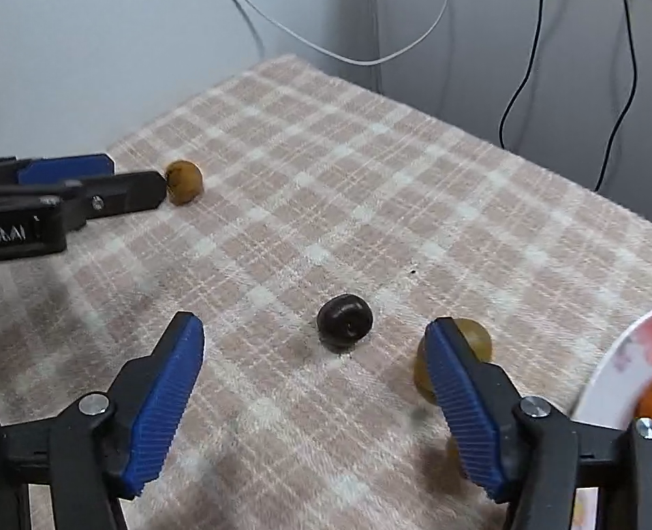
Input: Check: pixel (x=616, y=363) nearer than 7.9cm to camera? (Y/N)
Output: N.
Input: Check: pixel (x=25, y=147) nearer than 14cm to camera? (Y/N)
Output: N.
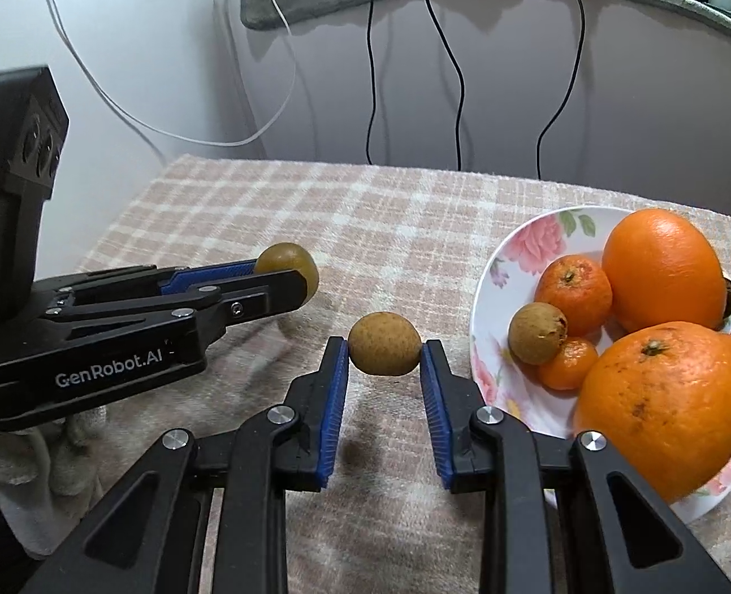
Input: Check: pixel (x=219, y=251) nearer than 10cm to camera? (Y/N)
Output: N.
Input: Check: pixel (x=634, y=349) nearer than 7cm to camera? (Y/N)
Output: N.
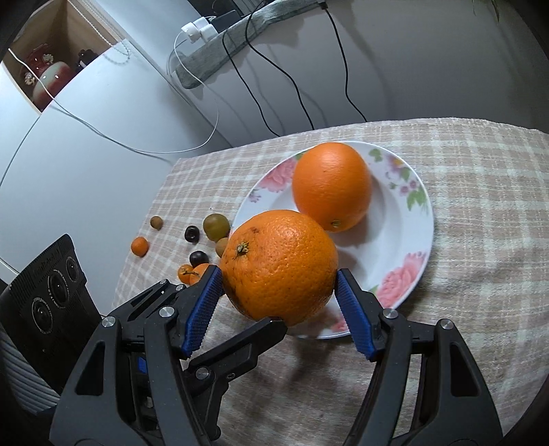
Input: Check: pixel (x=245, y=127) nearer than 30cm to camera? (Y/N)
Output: N.
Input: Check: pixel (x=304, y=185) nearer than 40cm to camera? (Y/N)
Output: Y.
